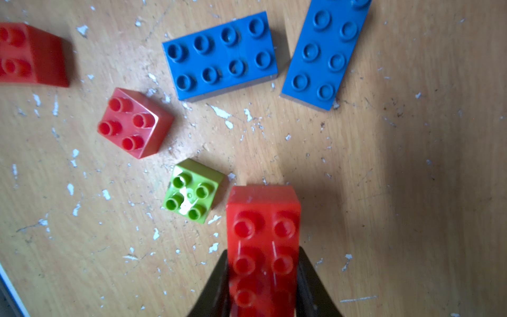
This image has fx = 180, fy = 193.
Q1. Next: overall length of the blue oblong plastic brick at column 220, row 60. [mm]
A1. The longest visible dimension of the blue oblong plastic brick at column 220, row 60 is 62 millimeters.

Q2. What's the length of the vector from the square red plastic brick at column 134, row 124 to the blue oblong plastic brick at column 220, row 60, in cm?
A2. The actual distance between the square red plastic brick at column 134, row 124 and the blue oblong plastic brick at column 220, row 60 is close to 6.4 centimeters.

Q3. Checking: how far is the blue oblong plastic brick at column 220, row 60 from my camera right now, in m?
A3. The estimated depth of the blue oblong plastic brick at column 220, row 60 from the camera is 0.104 meters.

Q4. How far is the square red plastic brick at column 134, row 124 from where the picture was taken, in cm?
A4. The range from the camera to the square red plastic brick at column 134, row 124 is 10.9 centimeters.

